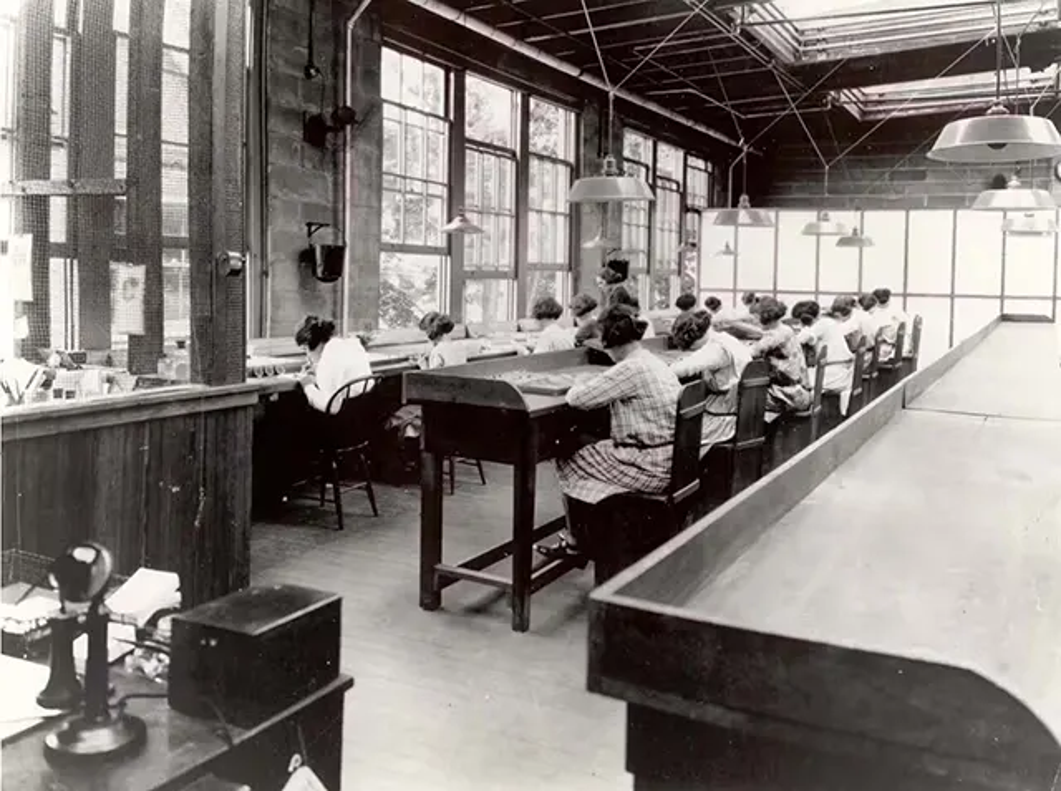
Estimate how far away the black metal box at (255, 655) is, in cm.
144.5
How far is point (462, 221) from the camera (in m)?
6.896
